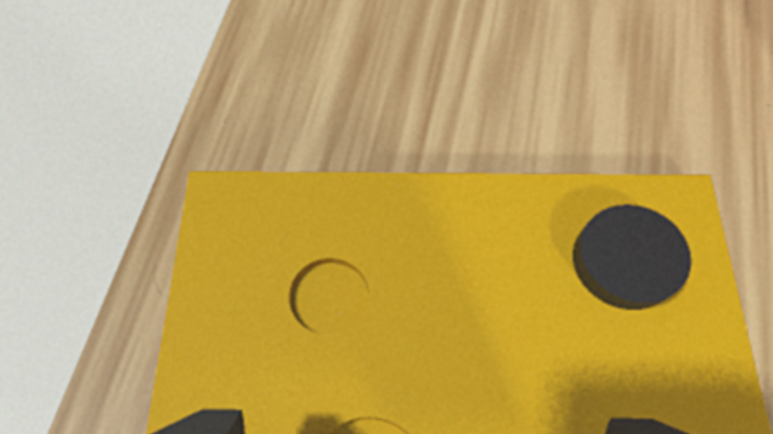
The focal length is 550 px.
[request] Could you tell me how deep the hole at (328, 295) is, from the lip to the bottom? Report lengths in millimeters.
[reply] 4 mm
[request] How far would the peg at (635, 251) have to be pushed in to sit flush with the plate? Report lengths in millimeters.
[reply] 7 mm
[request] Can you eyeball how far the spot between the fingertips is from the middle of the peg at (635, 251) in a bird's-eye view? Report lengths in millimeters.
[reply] 74 mm
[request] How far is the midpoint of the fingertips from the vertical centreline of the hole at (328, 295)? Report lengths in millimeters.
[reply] 44 mm
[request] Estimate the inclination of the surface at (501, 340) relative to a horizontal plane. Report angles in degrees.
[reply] 0°
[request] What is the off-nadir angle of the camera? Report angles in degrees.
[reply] 27°
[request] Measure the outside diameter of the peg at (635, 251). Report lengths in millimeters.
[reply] 27 mm
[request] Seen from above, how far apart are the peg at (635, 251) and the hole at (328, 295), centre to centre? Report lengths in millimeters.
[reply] 78 mm
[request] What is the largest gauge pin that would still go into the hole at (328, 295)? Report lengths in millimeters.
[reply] 21 mm
